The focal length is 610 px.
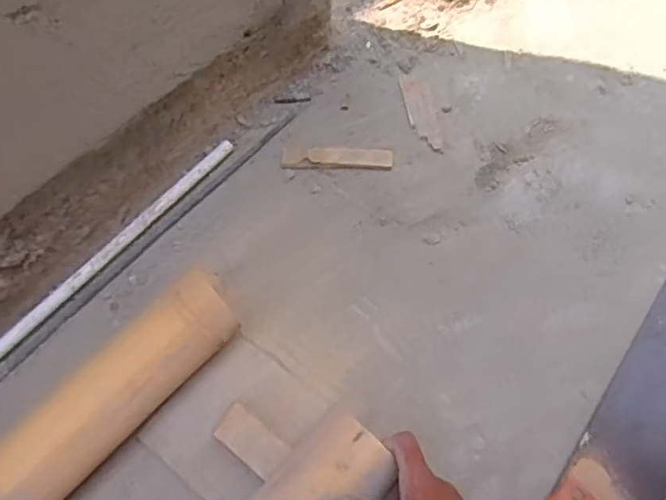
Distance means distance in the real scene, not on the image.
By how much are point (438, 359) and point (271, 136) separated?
0.37m

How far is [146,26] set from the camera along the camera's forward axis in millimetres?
575

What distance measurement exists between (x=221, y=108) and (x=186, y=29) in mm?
173

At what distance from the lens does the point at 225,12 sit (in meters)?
0.64

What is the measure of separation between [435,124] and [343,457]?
46.7 cm

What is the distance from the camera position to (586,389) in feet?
2.11

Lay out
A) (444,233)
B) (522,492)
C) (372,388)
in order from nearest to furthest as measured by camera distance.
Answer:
(522,492) < (372,388) < (444,233)

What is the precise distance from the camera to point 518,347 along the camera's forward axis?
675 millimetres

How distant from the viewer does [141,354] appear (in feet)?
2.01

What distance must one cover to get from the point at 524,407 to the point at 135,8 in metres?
0.55

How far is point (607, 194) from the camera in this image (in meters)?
0.74

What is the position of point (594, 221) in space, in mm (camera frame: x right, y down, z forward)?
(321, -34, 725)

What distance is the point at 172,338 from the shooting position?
61.7cm

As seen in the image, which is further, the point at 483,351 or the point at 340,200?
the point at 340,200

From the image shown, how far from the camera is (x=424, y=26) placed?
2.885 feet

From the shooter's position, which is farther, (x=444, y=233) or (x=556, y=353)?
(x=444, y=233)

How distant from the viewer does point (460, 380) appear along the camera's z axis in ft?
2.20

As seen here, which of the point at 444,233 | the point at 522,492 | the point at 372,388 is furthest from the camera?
the point at 444,233

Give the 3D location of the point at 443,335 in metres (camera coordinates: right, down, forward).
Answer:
(0.127, 0.097, 0.692)

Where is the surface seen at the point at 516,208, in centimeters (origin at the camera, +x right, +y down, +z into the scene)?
(23.0, -5.2, 74.4)

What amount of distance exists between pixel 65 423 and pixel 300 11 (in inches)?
20.92

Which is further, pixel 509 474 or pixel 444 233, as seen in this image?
pixel 444 233

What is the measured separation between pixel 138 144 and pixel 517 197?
0.46 meters
